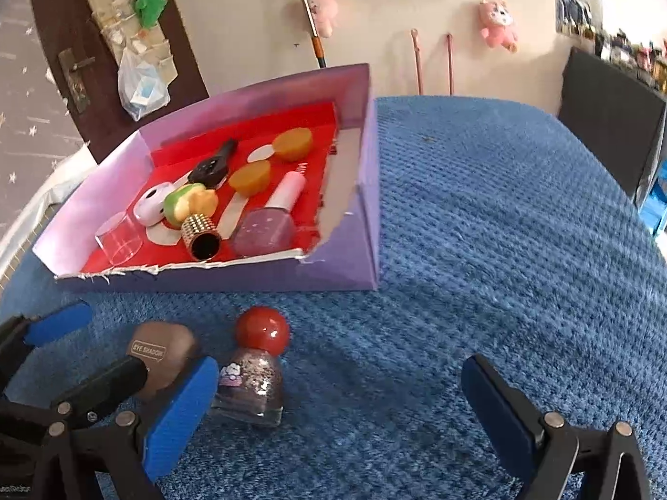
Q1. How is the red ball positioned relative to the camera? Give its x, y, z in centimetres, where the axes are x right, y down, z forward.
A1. (-3.4, 2.4, 12.3)

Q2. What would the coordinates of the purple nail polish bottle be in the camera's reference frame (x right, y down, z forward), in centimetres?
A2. (-4.3, -2.6, 16.8)

